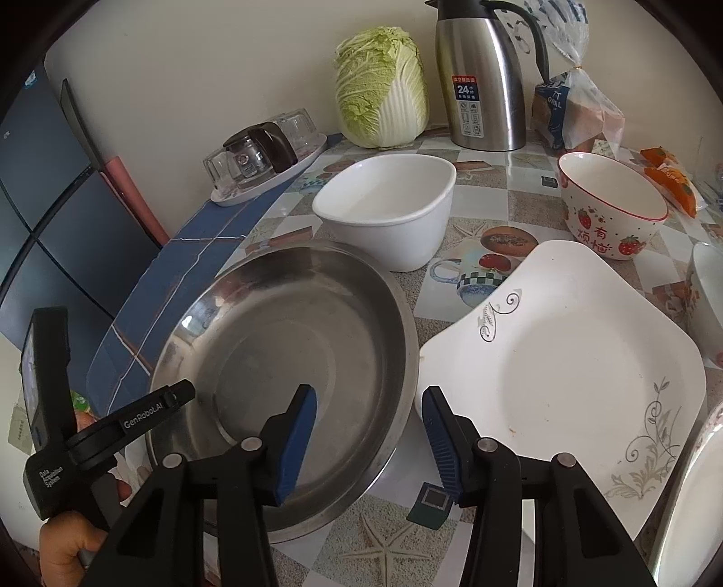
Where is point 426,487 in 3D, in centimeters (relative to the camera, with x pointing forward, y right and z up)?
(13.0, 3.3, -9.3)

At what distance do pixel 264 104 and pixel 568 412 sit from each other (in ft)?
2.557

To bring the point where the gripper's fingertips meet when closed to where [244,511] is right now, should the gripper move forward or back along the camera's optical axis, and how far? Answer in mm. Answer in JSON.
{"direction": "back", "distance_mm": 81}

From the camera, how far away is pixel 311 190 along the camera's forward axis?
1.200 ft

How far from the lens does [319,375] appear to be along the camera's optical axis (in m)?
0.192

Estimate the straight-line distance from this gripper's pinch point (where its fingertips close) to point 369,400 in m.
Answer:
0.044

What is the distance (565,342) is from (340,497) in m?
0.160

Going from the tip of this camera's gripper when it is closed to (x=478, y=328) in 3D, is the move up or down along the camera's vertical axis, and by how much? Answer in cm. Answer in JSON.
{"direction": "up", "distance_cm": 3.0}

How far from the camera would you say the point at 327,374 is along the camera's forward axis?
0.623 feet

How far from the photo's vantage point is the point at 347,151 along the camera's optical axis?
0.431 meters

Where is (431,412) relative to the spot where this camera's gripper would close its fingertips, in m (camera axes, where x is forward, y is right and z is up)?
(-0.031, 0.023, 0.001)

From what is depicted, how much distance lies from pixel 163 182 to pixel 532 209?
50.65 inches

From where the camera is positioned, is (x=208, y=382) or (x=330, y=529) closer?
(x=330, y=529)

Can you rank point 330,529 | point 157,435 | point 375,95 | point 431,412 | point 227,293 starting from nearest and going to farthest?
point 431,412
point 330,529
point 157,435
point 227,293
point 375,95

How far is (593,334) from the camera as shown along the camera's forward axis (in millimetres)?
140

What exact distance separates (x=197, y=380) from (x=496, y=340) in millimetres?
246

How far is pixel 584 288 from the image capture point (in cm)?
15.0

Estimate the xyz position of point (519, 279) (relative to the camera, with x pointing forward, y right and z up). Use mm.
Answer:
(162, 100, 26)

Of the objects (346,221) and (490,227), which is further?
(490,227)

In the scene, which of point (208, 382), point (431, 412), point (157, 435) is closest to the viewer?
point (431, 412)

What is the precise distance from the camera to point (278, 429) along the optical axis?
0.273ft

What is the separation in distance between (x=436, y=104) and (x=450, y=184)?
1.205 feet

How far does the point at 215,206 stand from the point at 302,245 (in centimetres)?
39.9

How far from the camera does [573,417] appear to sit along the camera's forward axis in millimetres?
120

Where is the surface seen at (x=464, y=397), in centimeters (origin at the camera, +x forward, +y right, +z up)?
(13.8, 5.2, -4.2)

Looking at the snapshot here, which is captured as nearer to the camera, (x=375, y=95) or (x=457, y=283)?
(x=457, y=283)

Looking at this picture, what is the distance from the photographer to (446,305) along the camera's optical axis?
197 mm
